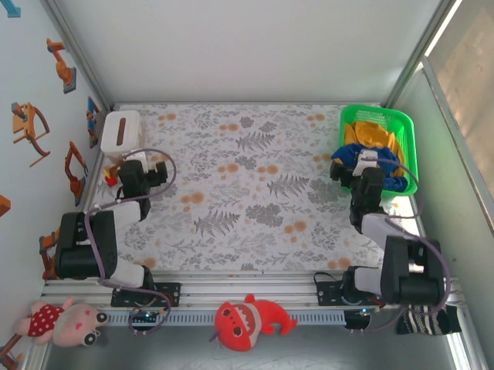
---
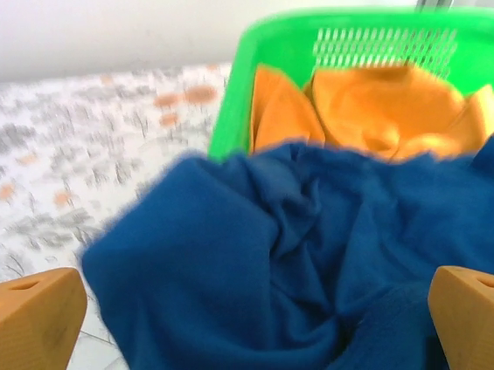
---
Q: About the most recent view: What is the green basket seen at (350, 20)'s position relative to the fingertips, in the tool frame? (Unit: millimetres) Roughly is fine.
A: 91 mm to the right, 47 mm up and 286 mm forward to reach the green basket seen at (350, 20).
